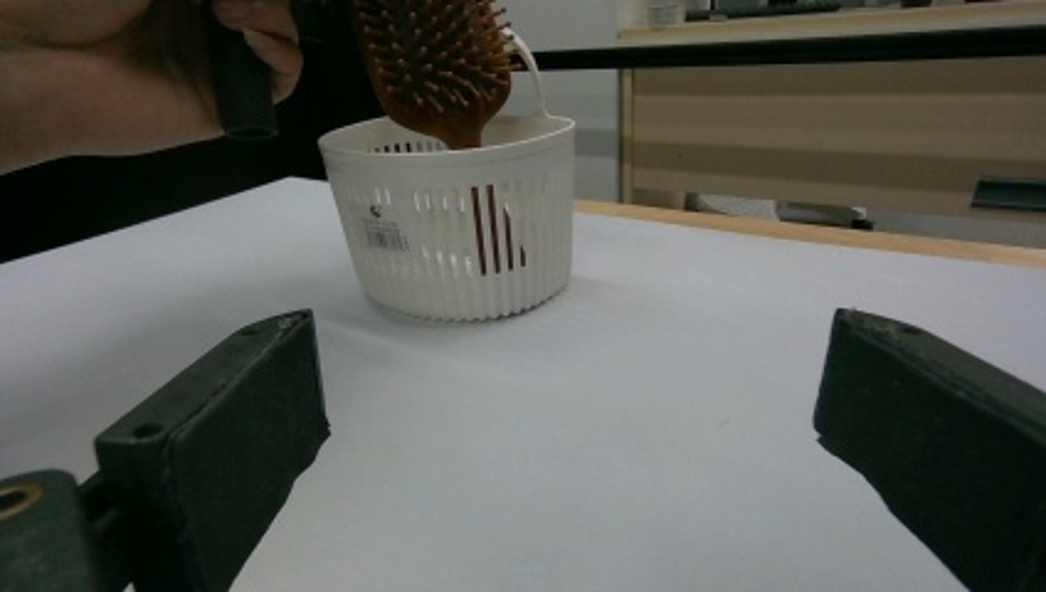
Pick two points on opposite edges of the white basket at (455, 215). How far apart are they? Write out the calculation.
Physical size ≈ 14.4 cm
Edges: (354, 258), (572, 148)
Size in pixels = √((572 - 354)² + (258 - 148)²) = 244 px
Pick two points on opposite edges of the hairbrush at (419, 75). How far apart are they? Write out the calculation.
Physical size ≈ 8.0 cm
Edges: (368, 75), (509, 75)
Size in pixels = 509 - 368 = 141 px
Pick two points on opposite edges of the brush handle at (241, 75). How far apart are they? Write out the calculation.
Physical size ≈ 2.5 cm
Edges: (212, 81), (268, 71)
Size in pixels = √((268 - 212)² + (81 - 71)²) = 57 px
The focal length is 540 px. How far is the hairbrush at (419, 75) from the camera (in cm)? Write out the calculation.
Distance from the camera = focal length · physical size / size in pixels = 540 · 8.0 / 141 = 30.6 cm
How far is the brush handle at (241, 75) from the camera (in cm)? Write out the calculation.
Distance from the camera = focal length · physical size / size in pixels = 540 · 2.5 / 57 = 23.7 cm
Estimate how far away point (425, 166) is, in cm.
26.8
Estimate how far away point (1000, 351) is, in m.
0.250
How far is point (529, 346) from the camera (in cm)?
28.8
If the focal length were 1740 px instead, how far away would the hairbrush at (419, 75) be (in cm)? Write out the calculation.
Distance from the camera = focal length · physical size / size in pixels = 1740 · 8.0 / 141 = 98.7 cm
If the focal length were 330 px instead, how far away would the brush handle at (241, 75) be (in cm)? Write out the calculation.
Distance from the camera = focal length · physical size / size in pixels = 330 · 2.5 / 57 = 14.5 cm
